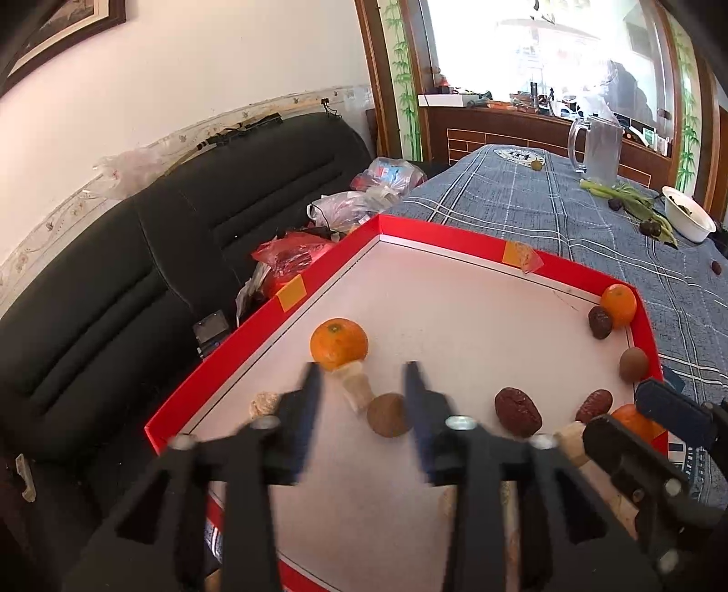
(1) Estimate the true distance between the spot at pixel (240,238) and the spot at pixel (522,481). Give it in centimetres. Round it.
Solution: 88 centimetres
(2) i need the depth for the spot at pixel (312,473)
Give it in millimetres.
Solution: 116 millimetres
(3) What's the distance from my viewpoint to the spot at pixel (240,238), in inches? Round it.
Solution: 31 inches
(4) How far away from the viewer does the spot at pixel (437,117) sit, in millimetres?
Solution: 1047 millimetres
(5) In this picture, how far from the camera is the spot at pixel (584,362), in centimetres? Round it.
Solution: 14 centimetres
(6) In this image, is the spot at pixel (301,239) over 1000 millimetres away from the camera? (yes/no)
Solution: no
